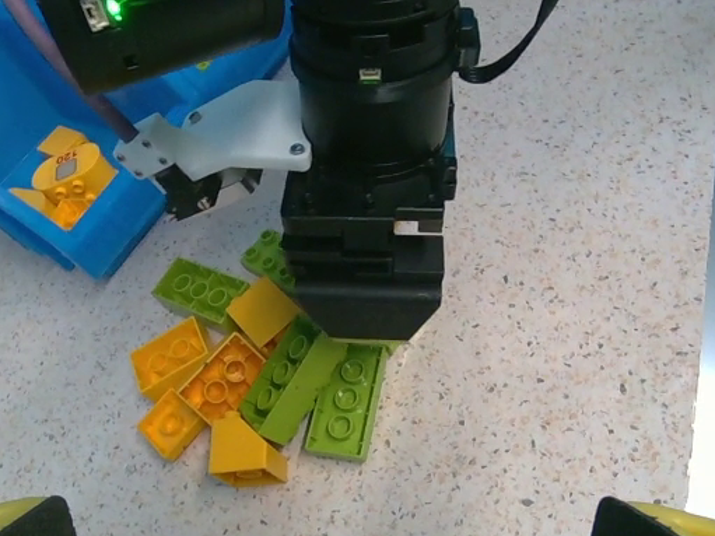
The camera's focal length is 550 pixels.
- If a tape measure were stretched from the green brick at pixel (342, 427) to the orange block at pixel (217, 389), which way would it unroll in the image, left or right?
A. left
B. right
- A. left
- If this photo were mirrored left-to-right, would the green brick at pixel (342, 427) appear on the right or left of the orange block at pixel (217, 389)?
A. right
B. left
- B. left
